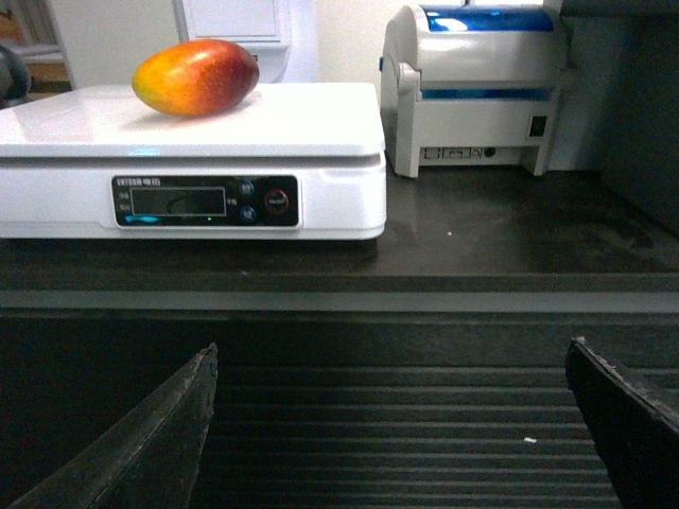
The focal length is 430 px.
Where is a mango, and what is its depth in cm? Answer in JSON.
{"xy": [202, 76], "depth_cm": 33.3}
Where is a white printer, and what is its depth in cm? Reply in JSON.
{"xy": [472, 74], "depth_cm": 42.6}
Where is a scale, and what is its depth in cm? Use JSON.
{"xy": [289, 164], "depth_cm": 29.7}
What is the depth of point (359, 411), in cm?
36.8
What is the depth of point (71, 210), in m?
0.311
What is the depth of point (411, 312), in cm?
32.9
